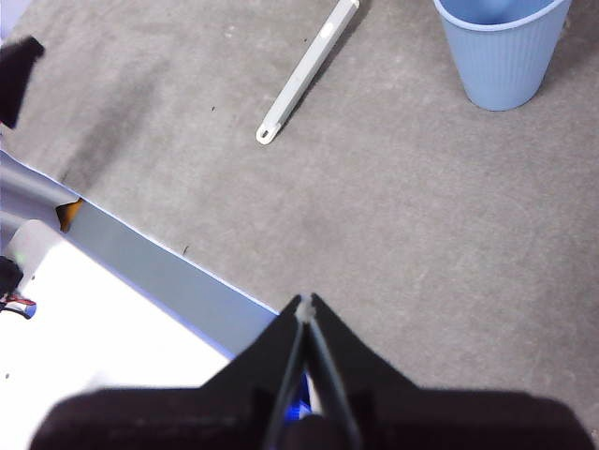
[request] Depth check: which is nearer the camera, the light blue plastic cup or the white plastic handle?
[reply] light blue plastic cup
